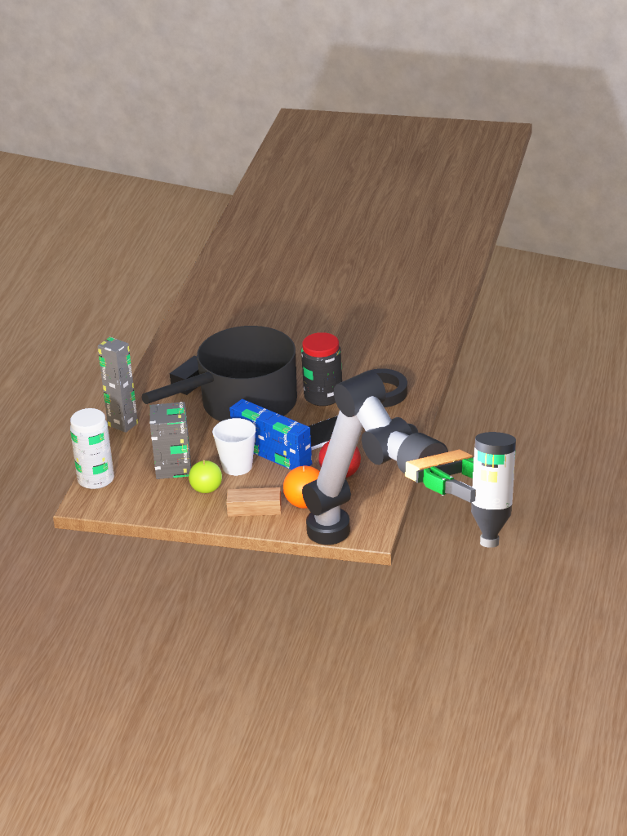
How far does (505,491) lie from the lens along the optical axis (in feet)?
10.445

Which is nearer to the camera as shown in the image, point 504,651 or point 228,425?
point 228,425

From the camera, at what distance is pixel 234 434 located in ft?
12.884

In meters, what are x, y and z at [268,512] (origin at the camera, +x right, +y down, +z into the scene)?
(-0.086, 0.178, 3.791)

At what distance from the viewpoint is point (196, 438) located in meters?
4.017

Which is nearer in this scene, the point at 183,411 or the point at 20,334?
the point at 183,411

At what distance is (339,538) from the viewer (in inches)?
145.88

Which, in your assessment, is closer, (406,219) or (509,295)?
(406,219)

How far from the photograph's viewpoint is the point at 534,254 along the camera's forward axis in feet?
20.626

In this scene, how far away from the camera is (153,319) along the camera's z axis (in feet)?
19.934

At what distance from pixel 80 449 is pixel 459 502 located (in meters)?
1.647

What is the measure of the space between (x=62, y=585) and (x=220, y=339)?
1171 mm

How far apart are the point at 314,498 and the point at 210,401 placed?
18.83 inches

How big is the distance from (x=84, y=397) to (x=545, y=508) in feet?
4.587

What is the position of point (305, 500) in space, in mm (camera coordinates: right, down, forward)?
(-14, 151, 3694)

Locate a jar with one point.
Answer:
(321, 367)

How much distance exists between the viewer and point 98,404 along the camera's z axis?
571.1 centimetres

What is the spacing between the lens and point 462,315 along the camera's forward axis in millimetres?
4349
